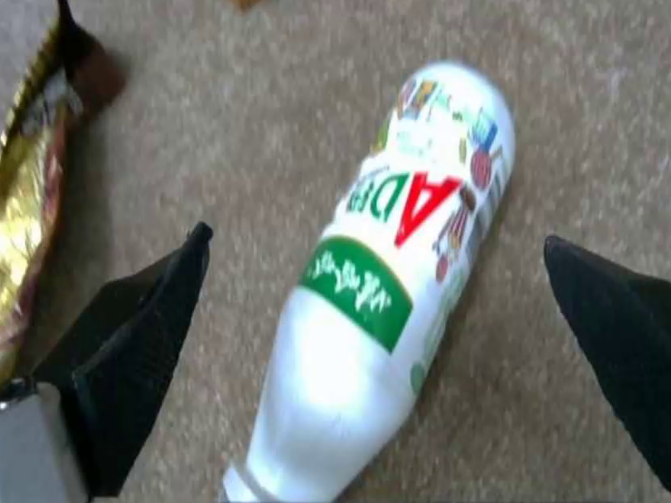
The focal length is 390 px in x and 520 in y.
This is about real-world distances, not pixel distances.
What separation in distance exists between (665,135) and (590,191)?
4.7cm

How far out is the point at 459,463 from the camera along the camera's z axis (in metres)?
0.160

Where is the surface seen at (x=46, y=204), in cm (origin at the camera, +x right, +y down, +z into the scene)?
(-12.5, -1.5, 17.3)

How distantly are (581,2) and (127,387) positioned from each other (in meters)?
0.256

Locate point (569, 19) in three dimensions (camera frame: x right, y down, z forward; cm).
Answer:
(12.8, -9.6, 21.0)

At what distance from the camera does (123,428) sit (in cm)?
7.9

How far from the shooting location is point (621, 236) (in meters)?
0.174

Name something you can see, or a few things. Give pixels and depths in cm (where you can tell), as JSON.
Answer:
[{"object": "small white plastic bottle", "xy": [389, 286]}, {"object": "crumpled gold-and-brown snack wrapper", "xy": [19, 207], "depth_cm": 17.1}]

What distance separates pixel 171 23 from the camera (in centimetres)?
24.2

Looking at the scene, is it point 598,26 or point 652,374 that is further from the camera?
point 598,26

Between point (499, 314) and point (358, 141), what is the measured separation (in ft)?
0.322

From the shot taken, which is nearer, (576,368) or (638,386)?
(638,386)

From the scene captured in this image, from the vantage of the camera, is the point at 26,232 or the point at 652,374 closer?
the point at 652,374

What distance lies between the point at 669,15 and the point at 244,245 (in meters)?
0.248

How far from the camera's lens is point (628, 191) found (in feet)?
0.590

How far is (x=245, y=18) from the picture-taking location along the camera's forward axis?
0.761ft

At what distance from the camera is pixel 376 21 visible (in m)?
0.228

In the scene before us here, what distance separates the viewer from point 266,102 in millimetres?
221
